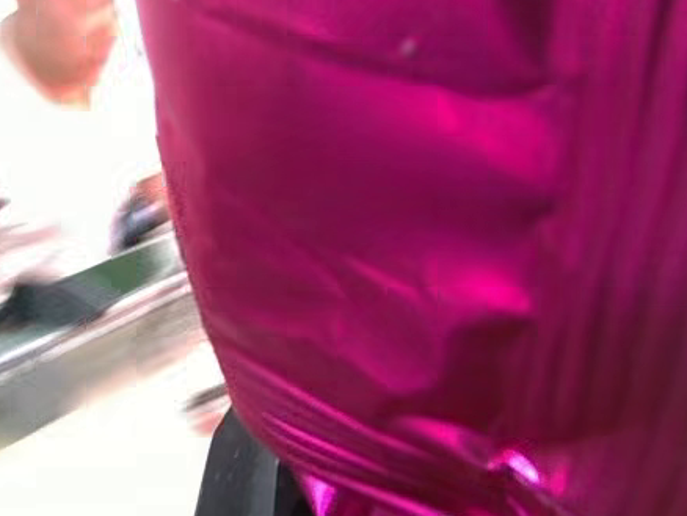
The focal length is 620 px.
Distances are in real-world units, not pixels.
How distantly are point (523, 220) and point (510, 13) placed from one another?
17mm

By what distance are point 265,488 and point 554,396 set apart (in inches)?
1.16

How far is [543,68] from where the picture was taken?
0.164 feet

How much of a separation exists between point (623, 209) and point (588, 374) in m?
0.015

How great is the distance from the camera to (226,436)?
0.069m

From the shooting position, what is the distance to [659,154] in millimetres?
46

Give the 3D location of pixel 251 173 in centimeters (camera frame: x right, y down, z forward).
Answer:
(-0.8, -0.8, 5.5)

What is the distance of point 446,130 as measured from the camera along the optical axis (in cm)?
5.0

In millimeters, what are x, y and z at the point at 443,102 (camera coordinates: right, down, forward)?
(8, -12, 49)

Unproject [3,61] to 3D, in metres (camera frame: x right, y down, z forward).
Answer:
(-0.429, -0.248, 0.765)

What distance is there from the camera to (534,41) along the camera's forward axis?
0.050 m

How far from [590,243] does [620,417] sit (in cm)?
1.6

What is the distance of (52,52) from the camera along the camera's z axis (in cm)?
76.0

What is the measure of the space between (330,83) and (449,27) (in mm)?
11

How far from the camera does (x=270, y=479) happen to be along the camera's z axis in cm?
6.2

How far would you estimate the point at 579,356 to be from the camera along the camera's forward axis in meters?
0.053

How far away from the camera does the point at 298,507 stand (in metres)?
0.062
